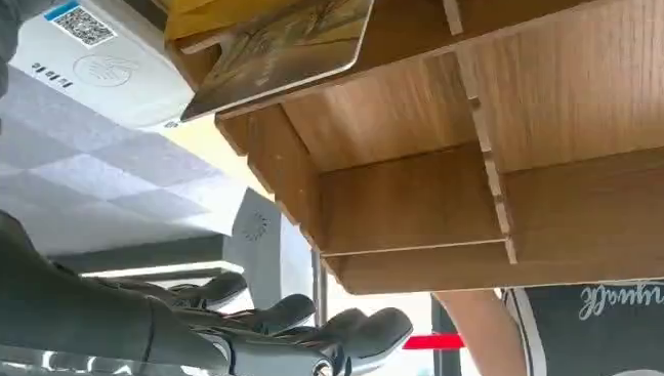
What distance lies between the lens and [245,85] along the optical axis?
12.2 cm

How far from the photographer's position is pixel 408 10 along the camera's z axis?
0.535 feet

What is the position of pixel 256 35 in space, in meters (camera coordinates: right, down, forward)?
(-0.026, -0.052, 0.150)

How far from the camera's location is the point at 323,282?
1658mm

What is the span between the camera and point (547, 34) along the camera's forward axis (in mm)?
188

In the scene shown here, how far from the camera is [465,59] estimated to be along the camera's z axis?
154 millimetres

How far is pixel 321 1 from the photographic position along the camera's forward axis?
0.145 m

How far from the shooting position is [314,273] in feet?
5.273

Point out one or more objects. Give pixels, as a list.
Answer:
- white card reader [113,63]
- wooden rack [516,139]

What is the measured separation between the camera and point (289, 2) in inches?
5.85
